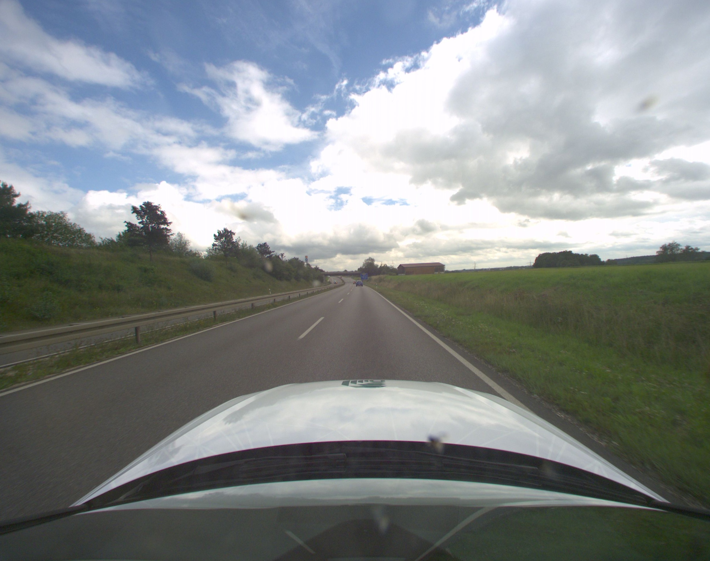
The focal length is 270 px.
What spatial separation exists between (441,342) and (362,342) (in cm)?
191

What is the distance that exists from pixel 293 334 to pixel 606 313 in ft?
28.1

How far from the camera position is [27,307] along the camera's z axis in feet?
53.1

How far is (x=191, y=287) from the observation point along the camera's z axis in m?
33.3

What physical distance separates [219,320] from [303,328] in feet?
14.7

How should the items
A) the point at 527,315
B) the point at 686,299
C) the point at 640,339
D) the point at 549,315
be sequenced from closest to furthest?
the point at 640,339, the point at 686,299, the point at 549,315, the point at 527,315

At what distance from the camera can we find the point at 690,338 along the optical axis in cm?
503

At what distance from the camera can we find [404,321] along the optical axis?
963cm

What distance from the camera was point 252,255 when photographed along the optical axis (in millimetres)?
66264

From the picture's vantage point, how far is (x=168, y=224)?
35.8 m

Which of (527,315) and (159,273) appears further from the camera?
(159,273)

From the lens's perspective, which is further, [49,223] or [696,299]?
[49,223]

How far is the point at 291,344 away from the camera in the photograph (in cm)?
649

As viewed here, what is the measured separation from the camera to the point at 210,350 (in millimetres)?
6222

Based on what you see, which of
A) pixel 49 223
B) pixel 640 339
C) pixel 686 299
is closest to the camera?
pixel 640 339

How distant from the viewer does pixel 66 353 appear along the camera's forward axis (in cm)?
632

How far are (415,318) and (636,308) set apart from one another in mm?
6169

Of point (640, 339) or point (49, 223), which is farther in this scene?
point (49, 223)

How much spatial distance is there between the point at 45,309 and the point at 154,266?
63.1 feet

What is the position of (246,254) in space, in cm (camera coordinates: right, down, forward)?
(-2852, -615, 6682)

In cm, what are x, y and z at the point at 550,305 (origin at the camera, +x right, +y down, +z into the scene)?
(631, 85, 878)

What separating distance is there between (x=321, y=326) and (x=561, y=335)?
698cm

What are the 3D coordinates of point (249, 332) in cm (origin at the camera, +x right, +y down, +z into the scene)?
(-351, 168, 842)
